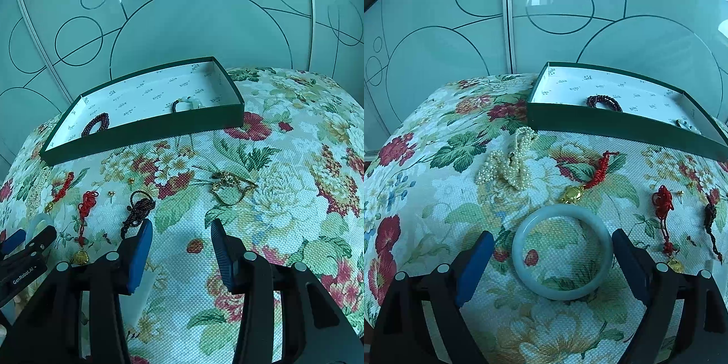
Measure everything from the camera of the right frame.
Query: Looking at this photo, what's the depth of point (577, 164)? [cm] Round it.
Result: 16
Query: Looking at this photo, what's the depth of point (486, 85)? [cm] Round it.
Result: 31
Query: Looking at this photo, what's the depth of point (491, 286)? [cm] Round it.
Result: 10
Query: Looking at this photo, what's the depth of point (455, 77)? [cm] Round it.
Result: 38
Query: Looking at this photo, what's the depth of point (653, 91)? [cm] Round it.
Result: 29
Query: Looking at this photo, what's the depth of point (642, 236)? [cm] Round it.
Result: 12
